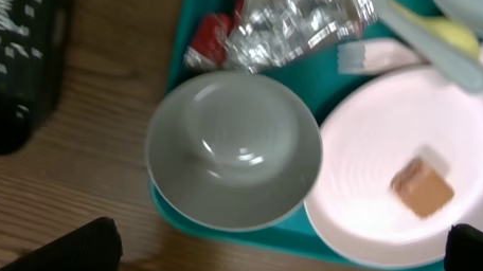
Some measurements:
which way do i move the gripper sideways to get away from the yellow spoon near (450, 30)? -> Left.
Would a straight-line move of 0.3 meters from the gripper's fingertips be enough to reach the plate near (408, 118)? -> Yep.
Answer down or up: on screen, which way is the yellow spoon near (450, 30) from the plate near (408, 118)? -> Up.
